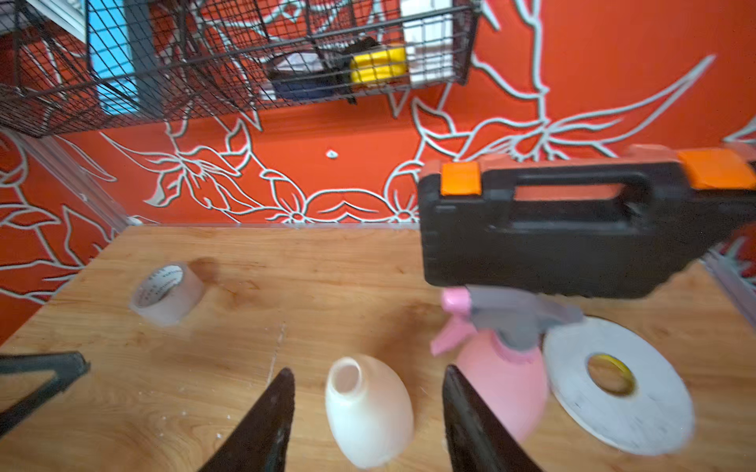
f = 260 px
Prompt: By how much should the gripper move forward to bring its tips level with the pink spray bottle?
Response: roughly 0.063 metres

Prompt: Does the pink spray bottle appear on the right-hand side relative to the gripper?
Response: yes

